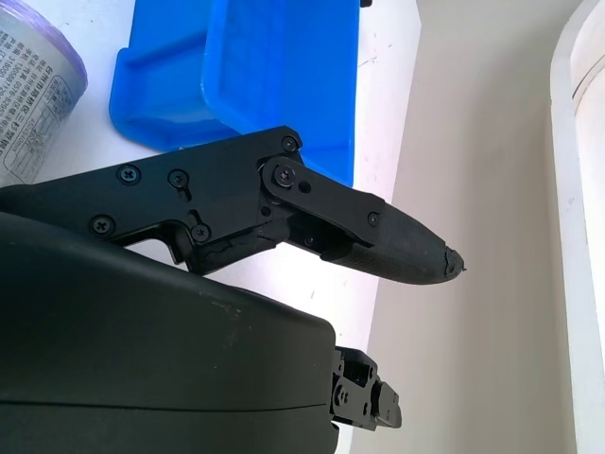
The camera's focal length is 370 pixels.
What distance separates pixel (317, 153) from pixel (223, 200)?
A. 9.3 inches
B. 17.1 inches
A. 9.3 inches
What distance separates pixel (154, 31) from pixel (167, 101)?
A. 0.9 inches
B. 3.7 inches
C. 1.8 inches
C. 1.8 inches
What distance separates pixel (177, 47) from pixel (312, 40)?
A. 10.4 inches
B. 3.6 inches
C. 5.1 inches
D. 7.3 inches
D. 7.3 inches
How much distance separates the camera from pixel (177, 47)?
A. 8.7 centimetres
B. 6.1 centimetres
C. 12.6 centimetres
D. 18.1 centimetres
D. 18.1 centimetres
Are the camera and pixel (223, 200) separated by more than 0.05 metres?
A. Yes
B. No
A. Yes
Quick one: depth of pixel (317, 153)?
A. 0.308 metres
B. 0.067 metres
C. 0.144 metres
A. 0.308 metres
